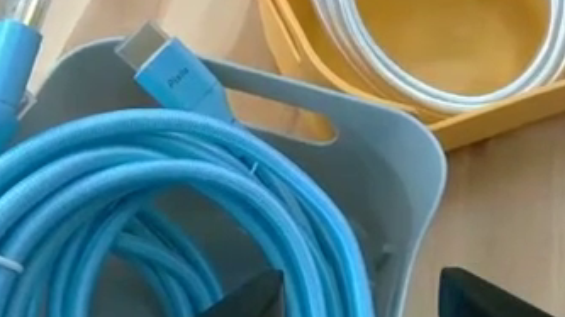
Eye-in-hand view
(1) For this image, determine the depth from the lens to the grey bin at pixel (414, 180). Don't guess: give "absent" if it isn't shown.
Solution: 0.193m
